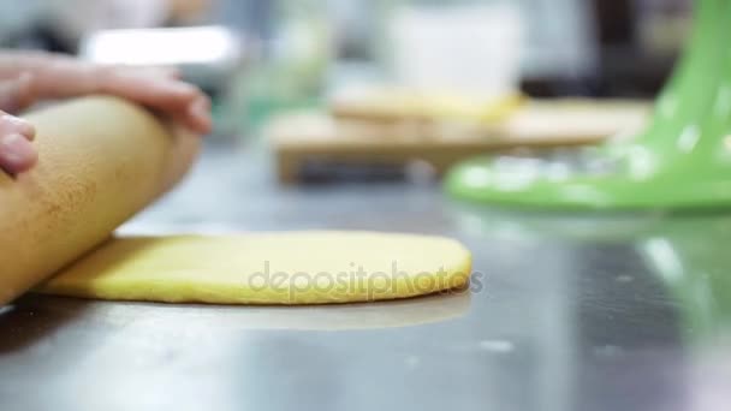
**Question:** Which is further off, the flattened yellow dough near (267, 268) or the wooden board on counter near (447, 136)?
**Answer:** the wooden board on counter

